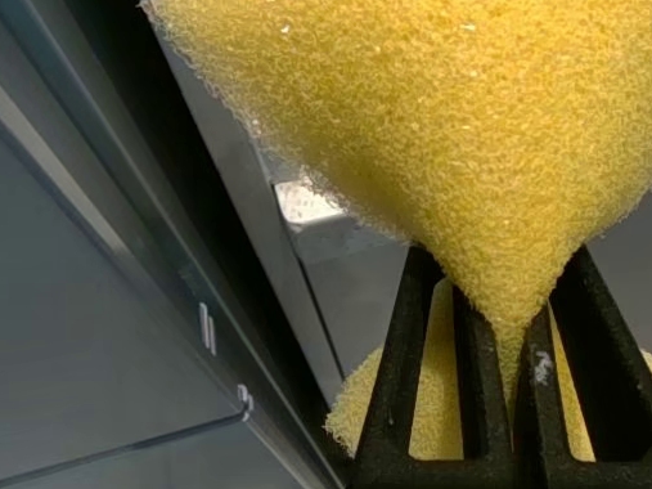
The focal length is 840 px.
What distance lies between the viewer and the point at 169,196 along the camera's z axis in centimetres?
32.4

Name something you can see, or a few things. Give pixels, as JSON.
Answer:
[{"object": "yellow sponge", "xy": [489, 34]}]

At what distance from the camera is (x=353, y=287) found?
447 mm

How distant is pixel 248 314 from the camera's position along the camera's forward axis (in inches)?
17.44

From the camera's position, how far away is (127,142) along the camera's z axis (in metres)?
0.285

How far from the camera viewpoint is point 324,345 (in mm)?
509
